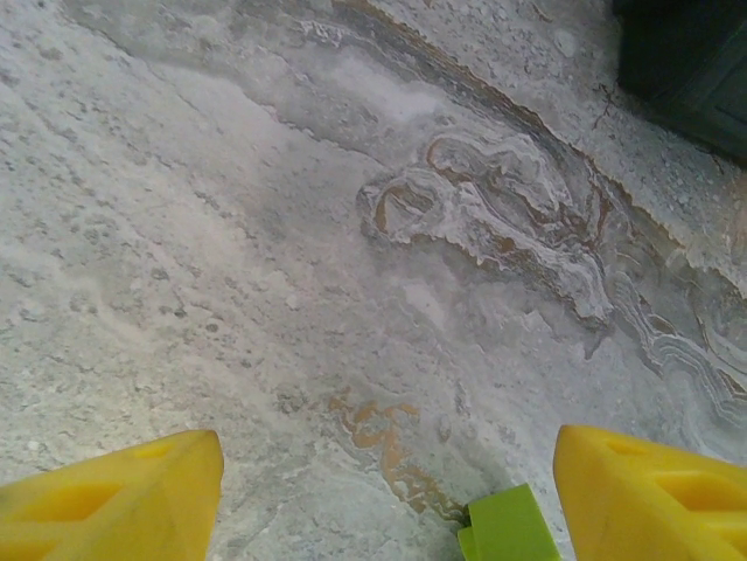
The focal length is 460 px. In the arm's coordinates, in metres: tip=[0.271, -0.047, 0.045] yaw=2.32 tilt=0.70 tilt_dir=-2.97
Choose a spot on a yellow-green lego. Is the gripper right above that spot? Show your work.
Yellow-green lego: at (503, 527)
Going straight down, the gripper lands at: (333, 425)
Error right in the picture ≈ 0.044 m
Error up in the picture ≈ -0.029 m
Picture right, in the arm's axes = (cos(yaw), sin(yaw)) = (cos(2.32), sin(2.32)) = (-0.681, 0.732)
Picture up, in the arm's axes = (-sin(yaw), cos(yaw)) = (-0.732, -0.681)
Move = error right × picture right + error up × picture up = 0.044 × (-0.681, 0.732) + (-0.029) × (-0.732, -0.681) = (-0.009, 0.052) m
New position = tip + move = (0.271, -0.047) + (-0.009, 0.052) = (0.262, 0.005) m
Length of the move = √((-0.009)² + 0.052²) = 0.053 m
Lined up (within 0.02 m)? 0.053 ≥ 0.02, so no
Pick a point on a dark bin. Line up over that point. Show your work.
Dark bin: at (689, 57)
Going straight down, the gripper lands at: (333, 425)
Error right in the picture ≈ 0.106 m
Error up in the picture ≈ 0.111 m
Picture right, in the arm's axes = (cos(yaw), sin(yaw)) = (cos(2.32), sin(2.32)) = (-0.681, 0.732)
Picture up, in the arm's axes = (-sin(yaw), cos(yaw)) = (-0.732, -0.681)
Move = error right × picture right + error up × picture up = 0.106 × (-0.681, 0.732) + 0.111 × (-0.732, -0.681) = (-0.153, 0.002) m
New position = tip + move = (0.271, -0.047) + (-0.153, 0.002) = (0.118, -0.045) m
Length of the move = √((-0.153)² + 0.002²) = 0.153 m
Lined up before the move (within 0.02 m)? 0.153 ≥ 0.02, so no
